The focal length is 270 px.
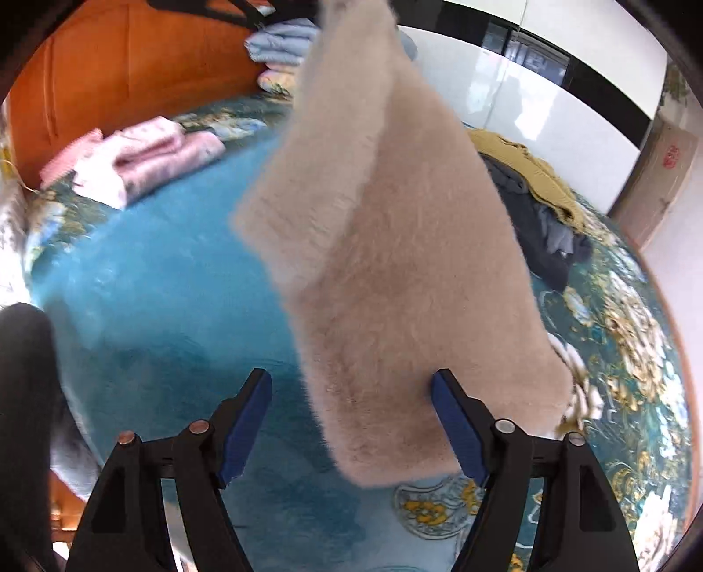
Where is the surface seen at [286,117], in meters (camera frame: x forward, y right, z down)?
(0.654, -0.193, -0.553)

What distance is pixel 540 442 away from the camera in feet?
0.202

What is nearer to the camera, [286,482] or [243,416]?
[243,416]

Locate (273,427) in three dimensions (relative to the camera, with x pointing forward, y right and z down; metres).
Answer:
(0.174, -0.056, 0.089)

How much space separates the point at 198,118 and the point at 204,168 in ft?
1.480

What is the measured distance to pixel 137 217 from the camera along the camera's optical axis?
289mm

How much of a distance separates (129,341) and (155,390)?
0.063 m

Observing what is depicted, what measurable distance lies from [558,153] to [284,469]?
1977mm

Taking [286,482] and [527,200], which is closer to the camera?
[286,482]

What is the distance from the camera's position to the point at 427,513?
0.146 metres

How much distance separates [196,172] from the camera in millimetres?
386

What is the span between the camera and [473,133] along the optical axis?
0.398 meters

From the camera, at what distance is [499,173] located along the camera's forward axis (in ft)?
1.139

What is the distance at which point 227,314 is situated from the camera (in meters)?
0.226

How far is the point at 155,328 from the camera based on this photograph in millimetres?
200

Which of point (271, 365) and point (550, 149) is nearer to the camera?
point (271, 365)

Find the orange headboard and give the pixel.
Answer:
[110, 78]

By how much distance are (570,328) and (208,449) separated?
422mm
